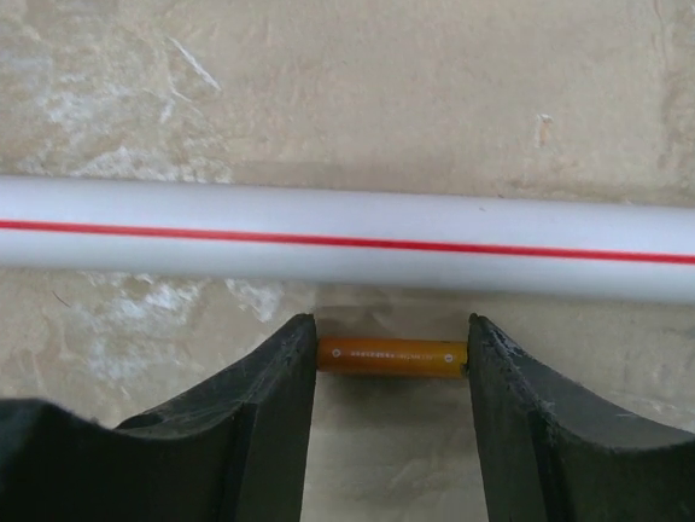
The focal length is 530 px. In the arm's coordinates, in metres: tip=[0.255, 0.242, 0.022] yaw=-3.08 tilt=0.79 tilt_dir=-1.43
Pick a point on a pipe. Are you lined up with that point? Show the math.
Pipe: at (600, 250)
Spot straight below the gripper: (395, 331)
Error right in the picture: about 0.051 m
Error up in the picture: about 0.024 m
Picture right, in the arm's axes = (cos(yaw), sin(yaw)) = (cos(-3.08), sin(-3.08)) = (-0.998, -0.062)
Picture up, in the arm's axes = (-sin(yaw), cos(yaw)) = (0.062, -0.998)
Move = error right * picture right + error up * picture up = 0.051 * (-0.998, -0.062) + 0.024 * (0.062, -0.998) = (-0.049, -0.027) m
New position = tip + move = (0.255, 0.242) + (-0.049, -0.027) = (0.206, 0.215) m
Distance to move = sqrt((-0.049)^2 + (-0.027)^2) = 0.056 m
Lined up (within 0.02 m)? 0.056 >= 0.02, so no
